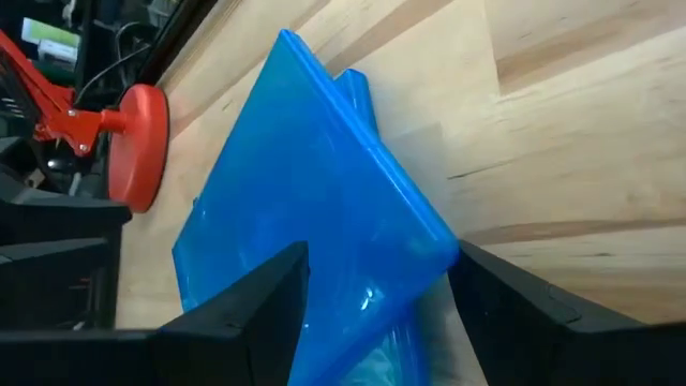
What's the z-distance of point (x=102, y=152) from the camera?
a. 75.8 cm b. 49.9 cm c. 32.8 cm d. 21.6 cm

b. 49.9 cm

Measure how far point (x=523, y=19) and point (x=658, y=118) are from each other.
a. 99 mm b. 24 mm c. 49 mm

c. 49 mm

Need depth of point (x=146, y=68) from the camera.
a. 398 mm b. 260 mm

a. 398 mm

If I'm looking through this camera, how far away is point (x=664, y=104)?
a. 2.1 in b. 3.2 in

b. 3.2 in

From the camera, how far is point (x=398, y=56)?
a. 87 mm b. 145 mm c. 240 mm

b. 145 mm

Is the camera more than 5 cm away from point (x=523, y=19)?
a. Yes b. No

a. Yes

